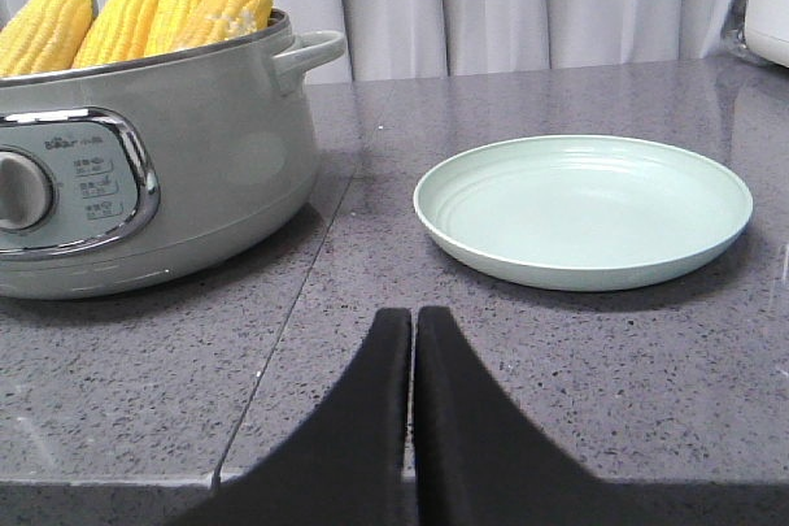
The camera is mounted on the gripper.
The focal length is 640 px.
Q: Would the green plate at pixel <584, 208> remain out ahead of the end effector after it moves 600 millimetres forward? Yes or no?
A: no
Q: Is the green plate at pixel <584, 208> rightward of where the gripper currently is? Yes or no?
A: yes
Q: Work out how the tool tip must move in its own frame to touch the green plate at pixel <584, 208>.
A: right: 113 millimetres, down: 88 millimetres, forward: 285 millimetres
